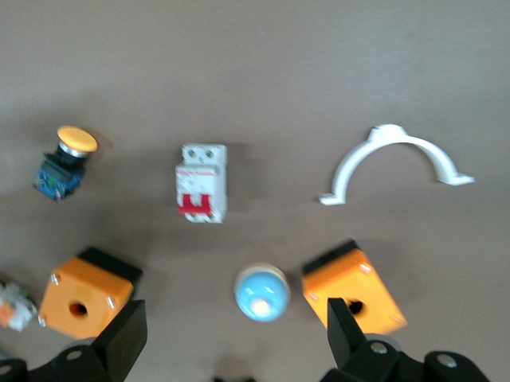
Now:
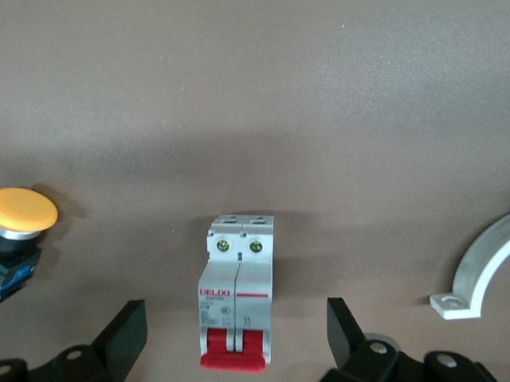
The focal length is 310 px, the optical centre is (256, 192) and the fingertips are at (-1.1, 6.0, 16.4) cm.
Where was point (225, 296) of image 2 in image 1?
[191, 174]
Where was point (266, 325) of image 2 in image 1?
[213, 192]
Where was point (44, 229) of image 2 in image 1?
[90, 151]
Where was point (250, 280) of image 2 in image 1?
[205, 168]
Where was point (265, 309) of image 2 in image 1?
[213, 182]
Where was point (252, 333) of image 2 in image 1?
[206, 196]
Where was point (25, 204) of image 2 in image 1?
[80, 135]
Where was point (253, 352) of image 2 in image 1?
[207, 205]
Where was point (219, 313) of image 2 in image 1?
[188, 184]
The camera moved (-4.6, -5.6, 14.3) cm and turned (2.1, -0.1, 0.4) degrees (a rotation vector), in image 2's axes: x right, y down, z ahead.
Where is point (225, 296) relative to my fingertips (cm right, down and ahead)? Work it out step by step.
In image 1: (191, 174)
Lens distortion: small
With the camera's turn undone = (191, 174) rotated by (-2.1, 0.1, -0.4) degrees = (192, 186)
Disparity in y = 186 - 296 = -110 px
Pixels from centre = 186 - 192 = -6 px
Depth = (focal length * move down - pixels from centre * move ahead) / disparity = (310 * (-5.6) - (-6) * 14.3) / (-110) = (-1736 - (-85.8)) / (-110) = -1650.2 / (-110) = 15.0 cm
Right of the camera = (x - centre x) * depth / focal length = (225 - 256) * 15.0 / 310 = -1.5 cm
Down from the camera = (y - centre y) * depth / focal length = (296 - 192) * 15.0 / 310 = 5.0 cm
Offset = (right, down, depth) - fingertips = (-1.5, 5.0, 15.0) - (-1.1, 6.0, 16.4) = (-0.4, -1.0, -1.4) cm
Between the fingers? maybe
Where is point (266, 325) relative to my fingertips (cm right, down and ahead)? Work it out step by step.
In image 1: (213, 192)
Lens distortion: small
With the camera's turn undone = (213, 192) rotated by (-2.1, 0.1, -0.4) degrees = (214, 204)
Disparity in y = 204 - 325 = -121 px
Pixels from centre = 204 - 192 = 12 px
Depth = (focal length * move down - pixels from centre * move ahead) / disparity = (310 * (-5.6) - 12 * 14.3) / (-121) = (-1736 - 171.6) / (-121) = -1907.6 / (-121) = 15.8 cm
Right of the camera = (x - centre x) * depth / focal length = (266 - 256) * 15.8 / 310 = 0.5 cm
Down from the camera = (y - centre y) * depth / focal length = (325 - 192) * 15.8 / 310 = 6.8 cm
Offset = (right, down, depth) - fingertips = (0.5, 6.8, 15.8) - (-1.1, 6.0, 16.4) = (1.6, 0.8, -0.6) cm
Between the fingers? yes
